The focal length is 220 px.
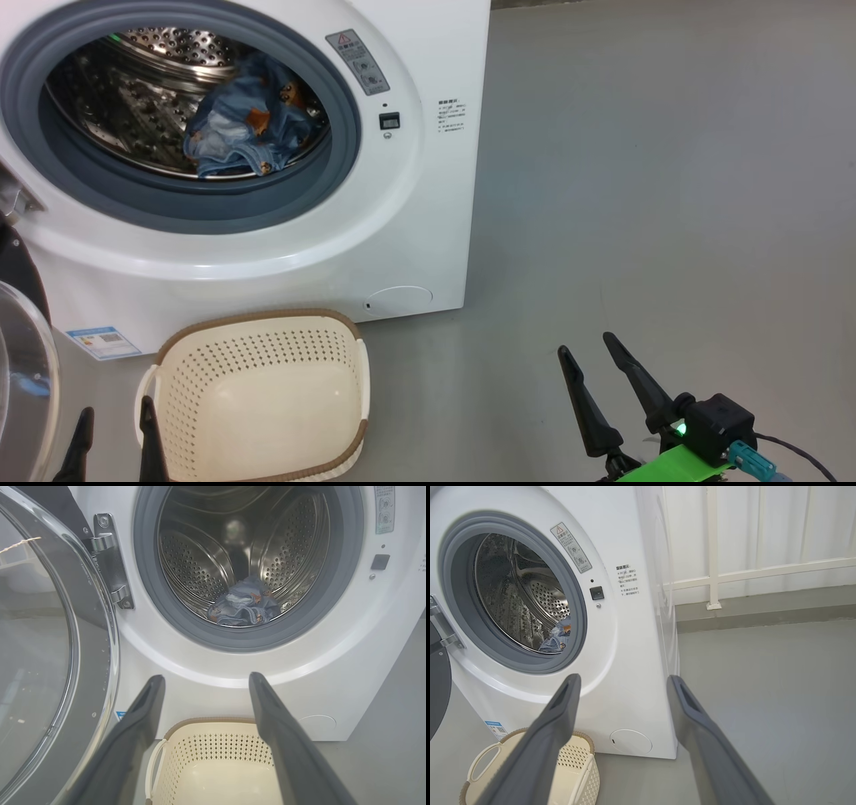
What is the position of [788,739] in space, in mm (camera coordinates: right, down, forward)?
(364, 238, 577)

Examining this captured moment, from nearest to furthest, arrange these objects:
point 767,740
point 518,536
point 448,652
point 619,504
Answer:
point 619,504
point 518,536
point 448,652
point 767,740

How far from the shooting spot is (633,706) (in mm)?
477

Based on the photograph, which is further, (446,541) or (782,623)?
(782,623)

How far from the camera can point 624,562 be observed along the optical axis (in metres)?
0.325

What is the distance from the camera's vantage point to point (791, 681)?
0.747 meters

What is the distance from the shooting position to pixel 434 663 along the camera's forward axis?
0.433 metres

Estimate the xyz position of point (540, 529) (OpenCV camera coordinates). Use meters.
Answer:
(-0.166, -0.190, 0.331)

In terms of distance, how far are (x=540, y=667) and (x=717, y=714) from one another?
52.8 cm

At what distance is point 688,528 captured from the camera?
3.319 feet

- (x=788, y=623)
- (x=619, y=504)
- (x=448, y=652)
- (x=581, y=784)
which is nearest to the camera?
(x=619, y=504)

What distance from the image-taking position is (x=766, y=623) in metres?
1.057

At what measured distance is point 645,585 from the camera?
33.8 centimetres

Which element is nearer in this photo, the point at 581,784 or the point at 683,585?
the point at 581,784

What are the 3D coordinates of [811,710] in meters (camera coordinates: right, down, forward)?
(0.467, 0.180, 0.642)

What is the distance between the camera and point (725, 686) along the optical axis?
77.9cm

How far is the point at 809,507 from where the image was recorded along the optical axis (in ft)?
3.036

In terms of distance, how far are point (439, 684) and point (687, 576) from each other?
1.072 meters

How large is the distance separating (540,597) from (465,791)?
1.874ft

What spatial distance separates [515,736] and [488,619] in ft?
1.084

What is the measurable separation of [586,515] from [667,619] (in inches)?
10.55

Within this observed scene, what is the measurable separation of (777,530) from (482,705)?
4.360 feet

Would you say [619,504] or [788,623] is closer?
[619,504]
